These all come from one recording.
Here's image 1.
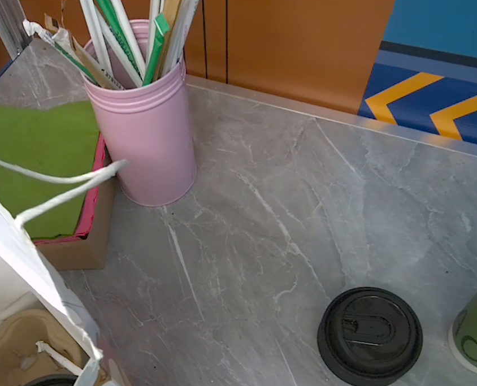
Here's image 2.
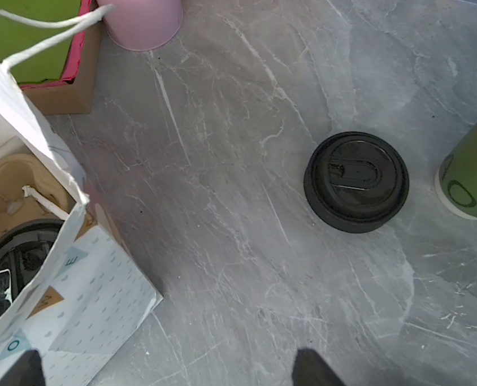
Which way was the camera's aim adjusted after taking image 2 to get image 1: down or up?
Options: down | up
up

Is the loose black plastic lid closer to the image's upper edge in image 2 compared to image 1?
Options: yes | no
yes

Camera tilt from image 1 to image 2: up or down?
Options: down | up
down

